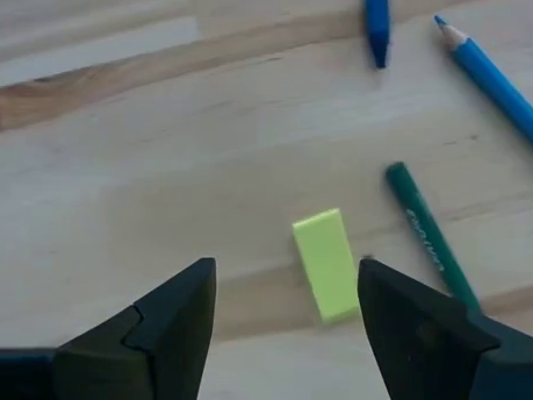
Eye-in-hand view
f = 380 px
(1) Suppose the planner flips the frame vertically. Which side, right or left, holds the green crayon?
Solution: Right.
(2) If the yellow-green eraser drifted to the right in the image, would it gain clearance from the green crayon?
Solution: No.
